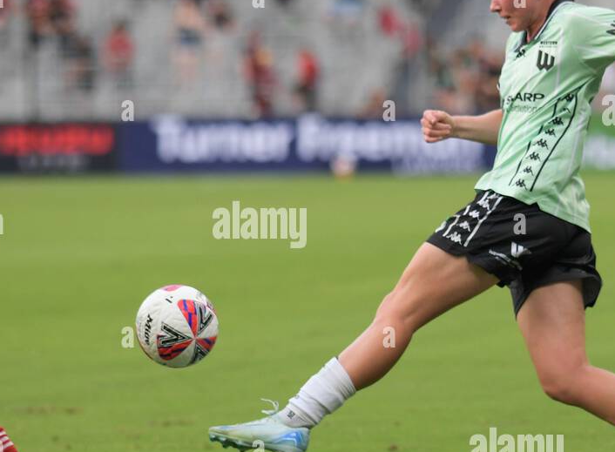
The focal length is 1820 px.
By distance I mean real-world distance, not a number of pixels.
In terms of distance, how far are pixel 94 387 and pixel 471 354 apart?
289 cm

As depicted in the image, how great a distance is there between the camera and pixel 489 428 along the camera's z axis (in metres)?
9.93

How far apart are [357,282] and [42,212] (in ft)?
32.8

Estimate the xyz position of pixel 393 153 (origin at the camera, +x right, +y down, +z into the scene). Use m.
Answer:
(1.66, -1.40, 35.38)

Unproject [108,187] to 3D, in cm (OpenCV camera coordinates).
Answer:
(-353, -68, 3216)

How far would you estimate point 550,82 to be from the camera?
7.37m

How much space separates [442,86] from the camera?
3709 cm

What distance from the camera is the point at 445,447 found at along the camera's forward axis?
9374 mm

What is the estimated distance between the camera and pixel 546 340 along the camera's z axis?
7328mm

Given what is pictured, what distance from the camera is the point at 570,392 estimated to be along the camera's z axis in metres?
7.33

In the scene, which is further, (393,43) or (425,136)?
(393,43)

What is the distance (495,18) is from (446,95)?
3430 millimetres

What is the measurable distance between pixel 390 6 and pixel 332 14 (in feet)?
4.43

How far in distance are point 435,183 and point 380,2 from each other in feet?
29.7

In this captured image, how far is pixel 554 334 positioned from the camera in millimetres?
7318

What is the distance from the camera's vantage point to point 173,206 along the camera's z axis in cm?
2691

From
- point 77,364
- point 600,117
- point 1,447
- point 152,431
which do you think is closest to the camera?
point 1,447

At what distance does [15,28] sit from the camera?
3967 cm

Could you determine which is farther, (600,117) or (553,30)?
(600,117)

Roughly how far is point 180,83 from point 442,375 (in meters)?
26.9

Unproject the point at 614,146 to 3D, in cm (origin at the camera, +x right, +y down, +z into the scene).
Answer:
(585, -151, 3486)

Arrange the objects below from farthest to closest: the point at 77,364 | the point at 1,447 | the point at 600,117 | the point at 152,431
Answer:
the point at 600,117, the point at 77,364, the point at 152,431, the point at 1,447

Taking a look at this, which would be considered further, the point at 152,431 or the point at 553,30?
the point at 152,431
